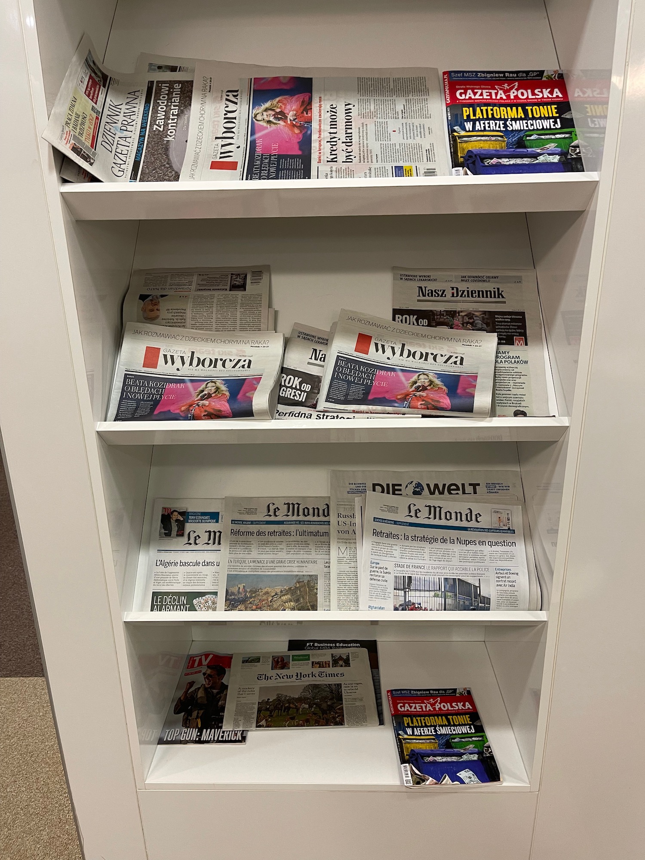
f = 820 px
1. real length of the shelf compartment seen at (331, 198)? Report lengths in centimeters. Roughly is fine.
93 centimetres
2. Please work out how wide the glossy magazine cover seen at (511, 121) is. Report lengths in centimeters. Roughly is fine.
20 centimetres
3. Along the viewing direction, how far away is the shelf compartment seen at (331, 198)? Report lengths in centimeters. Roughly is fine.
146 centimetres
